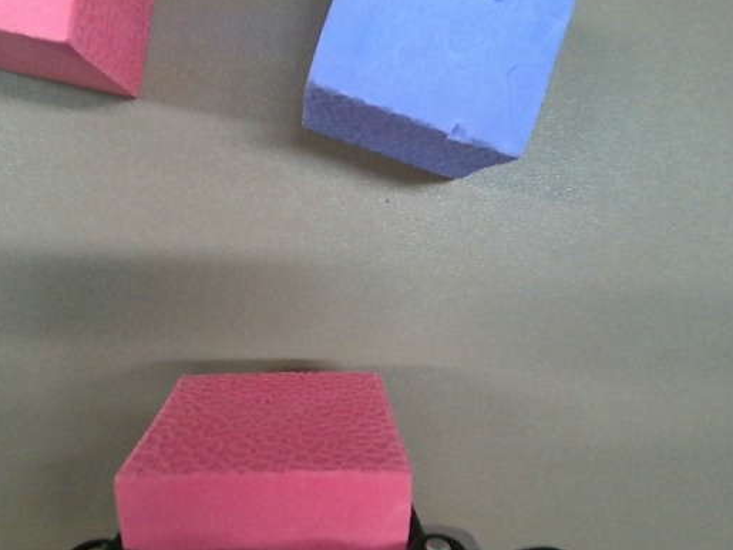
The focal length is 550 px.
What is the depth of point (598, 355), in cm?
20.5
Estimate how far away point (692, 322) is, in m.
0.20
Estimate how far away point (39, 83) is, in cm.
18.8
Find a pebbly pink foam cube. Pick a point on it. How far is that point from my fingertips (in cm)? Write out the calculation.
Where the fingertips would meet: pixel (280, 492), depth ≈ 16.4 cm
Pebbly pink foam cube: pixel (264, 489), depth ≈ 10.5 cm
Ahead = object depth − fingertip depth = 10.5 − 16.4 = -5.9 cm
Right of the fingertips ≈ 0.1 cm
Down from the fingertips ≈ -2.2 cm
Distance = √(ahead² + right² + down²) = √((-5.9)² + 0.1² + (-2.2)²) = 6.3 cm
